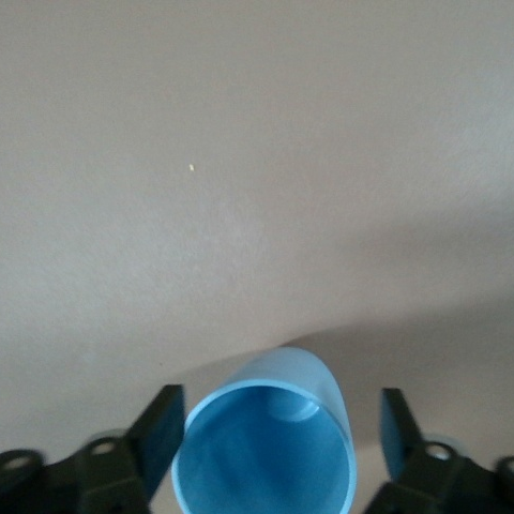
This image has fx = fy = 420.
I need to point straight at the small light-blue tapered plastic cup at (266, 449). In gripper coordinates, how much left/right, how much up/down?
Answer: 1.5 cm left, 5.6 cm down
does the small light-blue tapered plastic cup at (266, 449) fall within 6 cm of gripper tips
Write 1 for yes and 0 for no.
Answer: 0
